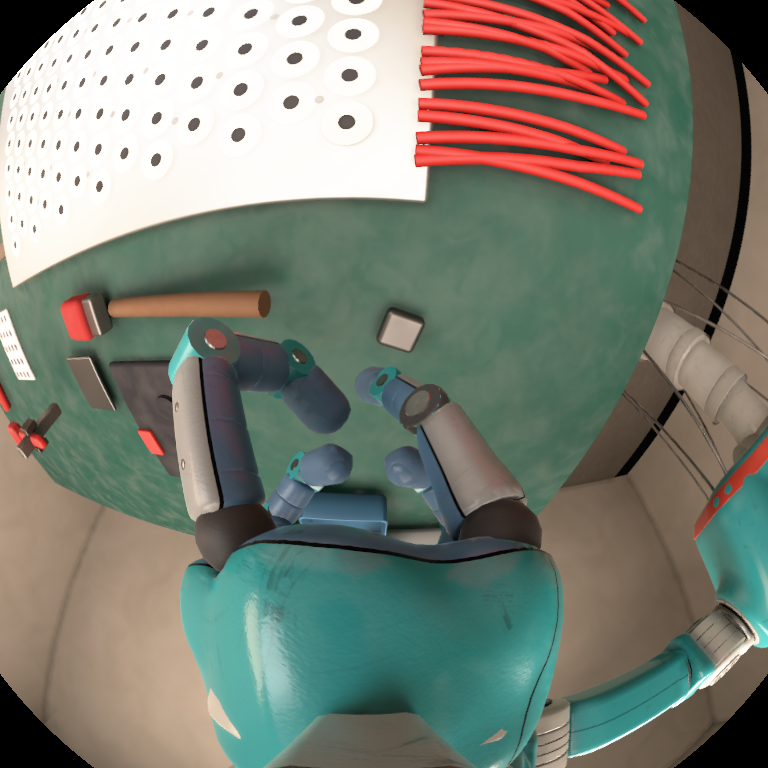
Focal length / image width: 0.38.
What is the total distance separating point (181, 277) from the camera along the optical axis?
0.207 metres

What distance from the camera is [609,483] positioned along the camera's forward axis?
181.5cm

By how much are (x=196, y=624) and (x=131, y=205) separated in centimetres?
30.0

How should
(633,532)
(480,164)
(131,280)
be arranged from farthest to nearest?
(633,532)
(131,280)
(480,164)

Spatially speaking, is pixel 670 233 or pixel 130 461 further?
pixel 130 461

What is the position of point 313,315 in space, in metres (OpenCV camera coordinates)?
(-0.060, -0.059, 0.239)

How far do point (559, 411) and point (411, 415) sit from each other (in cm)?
32.0

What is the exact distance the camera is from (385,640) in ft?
0.073

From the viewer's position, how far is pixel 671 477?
1356mm

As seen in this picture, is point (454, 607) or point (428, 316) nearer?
point (454, 607)

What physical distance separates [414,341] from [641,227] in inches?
10.58

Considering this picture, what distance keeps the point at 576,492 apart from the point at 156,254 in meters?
2.507

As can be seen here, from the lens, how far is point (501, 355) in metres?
0.267

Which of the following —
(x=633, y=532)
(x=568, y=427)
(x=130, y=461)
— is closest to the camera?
(x=568, y=427)

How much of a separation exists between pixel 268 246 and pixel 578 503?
2.372m

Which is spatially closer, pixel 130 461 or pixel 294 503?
pixel 294 503

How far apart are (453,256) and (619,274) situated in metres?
0.183

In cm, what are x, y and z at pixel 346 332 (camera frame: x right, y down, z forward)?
(-3.3, -4.5, 25.0)

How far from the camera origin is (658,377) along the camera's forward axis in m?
1.225

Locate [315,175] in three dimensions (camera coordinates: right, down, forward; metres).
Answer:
(-0.048, -0.147, 0.163)

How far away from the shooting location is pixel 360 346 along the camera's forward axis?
25.9 cm

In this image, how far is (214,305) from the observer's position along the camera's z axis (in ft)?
0.600

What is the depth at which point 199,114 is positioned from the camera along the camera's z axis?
118 millimetres
